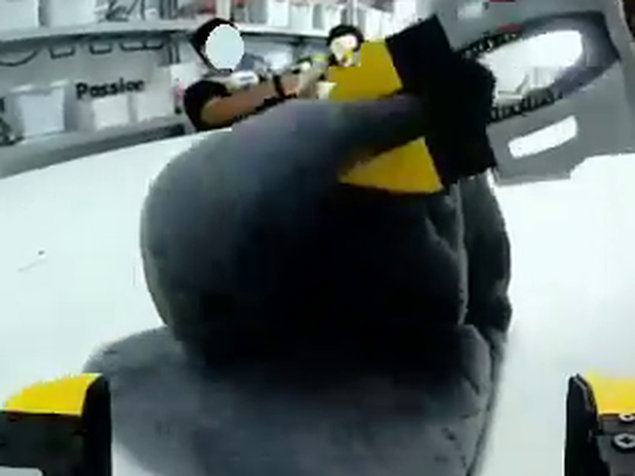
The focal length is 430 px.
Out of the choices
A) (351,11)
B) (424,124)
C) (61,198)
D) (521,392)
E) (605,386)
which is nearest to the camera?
(605,386)

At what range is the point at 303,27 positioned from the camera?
3162 mm

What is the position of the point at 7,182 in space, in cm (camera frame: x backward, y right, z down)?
(-77.5, -70.4, -10.5)

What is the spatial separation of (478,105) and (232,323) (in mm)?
145

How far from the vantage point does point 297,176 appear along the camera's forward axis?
171 millimetres

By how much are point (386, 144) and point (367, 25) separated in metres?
4.193

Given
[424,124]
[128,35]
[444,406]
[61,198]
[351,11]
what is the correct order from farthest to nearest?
1. [351,11]
2. [128,35]
3. [61,198]
4. [444,406]
5. [424,124]

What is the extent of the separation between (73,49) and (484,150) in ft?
9.491

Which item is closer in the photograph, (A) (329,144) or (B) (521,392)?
(A) (329,144)

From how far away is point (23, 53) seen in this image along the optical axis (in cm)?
196.5

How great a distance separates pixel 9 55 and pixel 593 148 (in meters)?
2.826

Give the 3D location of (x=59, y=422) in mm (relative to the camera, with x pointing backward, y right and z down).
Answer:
(-80, -60, 45)

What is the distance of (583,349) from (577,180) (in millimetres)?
492

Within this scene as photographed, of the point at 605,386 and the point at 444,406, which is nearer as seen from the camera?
the point at 605,386

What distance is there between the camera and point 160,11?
105.75 inches

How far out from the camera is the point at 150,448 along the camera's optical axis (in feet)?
0.590

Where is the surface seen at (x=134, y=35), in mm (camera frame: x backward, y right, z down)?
(-2534, -1297, -1370)

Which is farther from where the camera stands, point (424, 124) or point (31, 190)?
point (31, 190)

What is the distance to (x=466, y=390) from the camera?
19.2cm

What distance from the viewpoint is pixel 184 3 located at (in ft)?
9.078

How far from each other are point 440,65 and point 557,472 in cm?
19.3

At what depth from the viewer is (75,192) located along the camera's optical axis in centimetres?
65.6

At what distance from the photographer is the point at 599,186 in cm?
58.1
